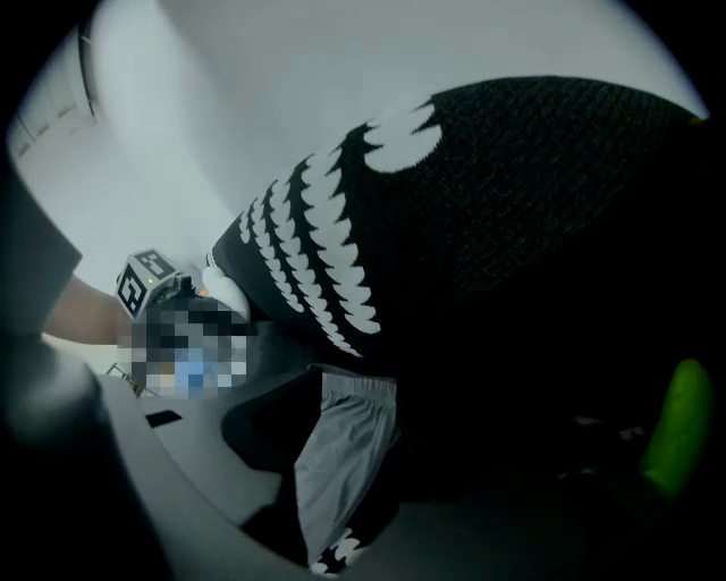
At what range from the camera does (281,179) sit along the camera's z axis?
5.80 inches

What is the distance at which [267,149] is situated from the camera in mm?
168

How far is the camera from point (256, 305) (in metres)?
0.432

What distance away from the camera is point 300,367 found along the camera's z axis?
0.320 m

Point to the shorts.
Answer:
[342, 455]

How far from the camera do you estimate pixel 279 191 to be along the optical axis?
147mm

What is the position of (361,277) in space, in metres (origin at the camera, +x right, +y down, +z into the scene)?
(-0.002, -0.008, 0.128)

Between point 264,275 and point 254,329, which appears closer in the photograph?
point 264,275

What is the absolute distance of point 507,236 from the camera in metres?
0.063

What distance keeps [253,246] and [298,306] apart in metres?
0.119

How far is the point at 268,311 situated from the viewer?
15.36 inches

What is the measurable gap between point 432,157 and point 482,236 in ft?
0.146

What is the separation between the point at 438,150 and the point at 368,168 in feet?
0.132

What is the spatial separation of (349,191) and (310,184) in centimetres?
4.2

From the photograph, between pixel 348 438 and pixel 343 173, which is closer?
pixel 343 173

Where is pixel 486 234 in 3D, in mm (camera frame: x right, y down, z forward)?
(57, -25, 68)

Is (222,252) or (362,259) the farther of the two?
(222,252)

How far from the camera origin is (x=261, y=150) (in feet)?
0.564
